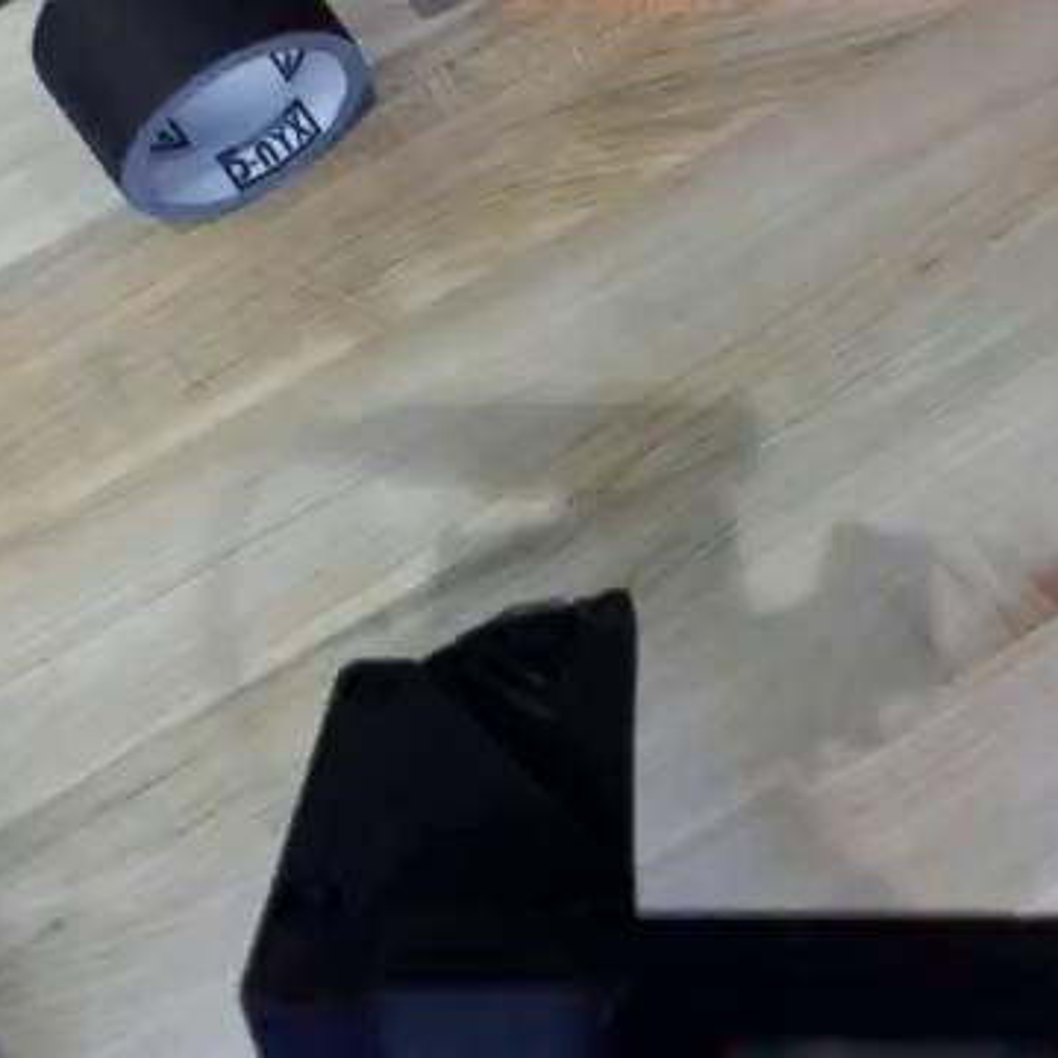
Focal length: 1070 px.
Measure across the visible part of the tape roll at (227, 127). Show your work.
Real size ≈ 9.8 cm
Edge pixels: (63, 110), (360, 110)
Size in pixels = 360 - 63 = 297 px
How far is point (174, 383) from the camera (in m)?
0.407
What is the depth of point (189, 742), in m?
0.406
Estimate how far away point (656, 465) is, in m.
0.416
